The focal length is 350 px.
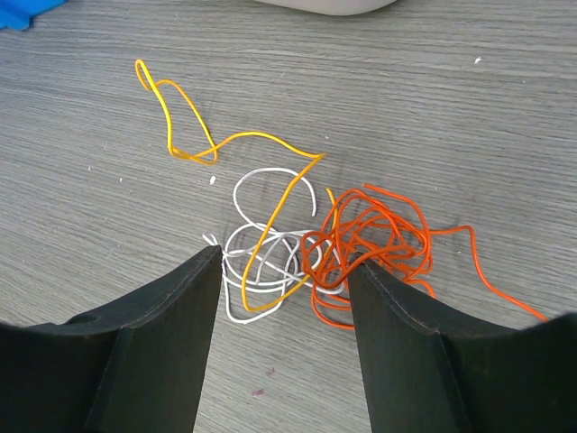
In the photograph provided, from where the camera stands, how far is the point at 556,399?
3.9 cm

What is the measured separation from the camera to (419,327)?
7.2cm

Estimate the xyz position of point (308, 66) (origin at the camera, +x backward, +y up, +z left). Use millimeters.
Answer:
(-222, 95, -12)

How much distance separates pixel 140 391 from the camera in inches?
2.81

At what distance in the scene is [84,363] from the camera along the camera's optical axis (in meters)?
0.053

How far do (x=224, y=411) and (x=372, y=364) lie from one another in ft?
0.519

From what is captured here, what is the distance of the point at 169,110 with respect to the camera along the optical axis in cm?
25.6

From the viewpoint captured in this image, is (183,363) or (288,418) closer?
(183,363)

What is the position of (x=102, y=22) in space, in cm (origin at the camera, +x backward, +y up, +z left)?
(-28.4, 15.8, 15.3)

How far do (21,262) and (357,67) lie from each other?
310 millimetres

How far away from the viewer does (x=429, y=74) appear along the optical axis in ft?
0.649

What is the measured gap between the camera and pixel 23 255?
29.6cm

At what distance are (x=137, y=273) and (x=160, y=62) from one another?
15.7 cm

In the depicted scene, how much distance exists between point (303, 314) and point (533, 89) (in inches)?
6.87

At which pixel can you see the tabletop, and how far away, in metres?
[469,99], 0.190 metres

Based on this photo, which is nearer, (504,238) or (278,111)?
(504,238)

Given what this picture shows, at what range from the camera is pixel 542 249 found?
174mm

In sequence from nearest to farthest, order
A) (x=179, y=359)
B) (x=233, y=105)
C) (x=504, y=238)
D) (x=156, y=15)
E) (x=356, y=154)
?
(x=179, y=359) → (x=504, y=238) → (x=356, y=154) → (x=233, y=105) → (x=156, y=15)
